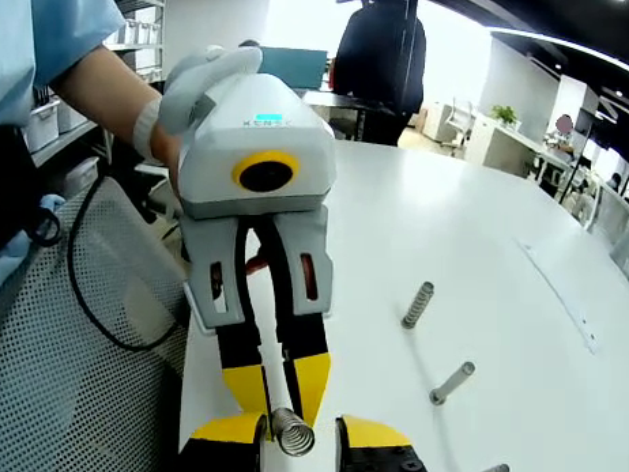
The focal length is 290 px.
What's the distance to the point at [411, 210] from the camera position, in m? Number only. 0.507
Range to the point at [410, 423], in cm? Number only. 19.8
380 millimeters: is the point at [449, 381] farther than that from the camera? No.
